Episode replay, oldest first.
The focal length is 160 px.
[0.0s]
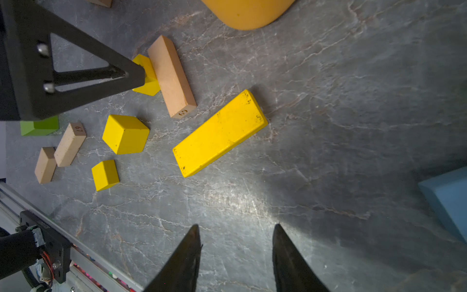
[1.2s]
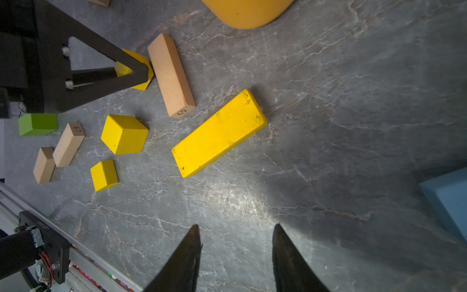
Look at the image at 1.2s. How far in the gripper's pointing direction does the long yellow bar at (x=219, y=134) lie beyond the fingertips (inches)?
2.4 inches
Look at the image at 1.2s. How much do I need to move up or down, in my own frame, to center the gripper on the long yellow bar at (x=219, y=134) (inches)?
1.3 inches up
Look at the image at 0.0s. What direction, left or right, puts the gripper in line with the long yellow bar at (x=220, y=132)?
left
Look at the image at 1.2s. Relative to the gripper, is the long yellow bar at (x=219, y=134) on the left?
yes
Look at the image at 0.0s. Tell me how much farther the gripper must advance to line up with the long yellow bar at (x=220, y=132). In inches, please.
2.5 inches
